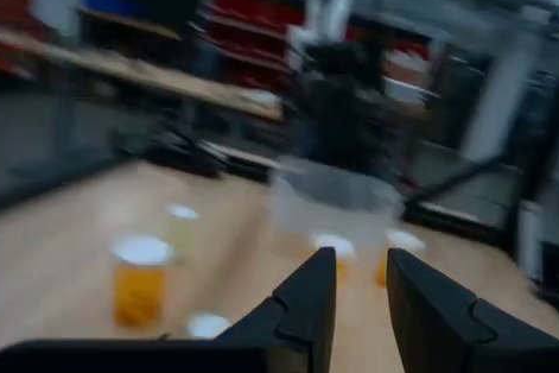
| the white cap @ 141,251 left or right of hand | left |
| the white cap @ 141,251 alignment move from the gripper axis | 6.4 inches left; 3.4 inches down |
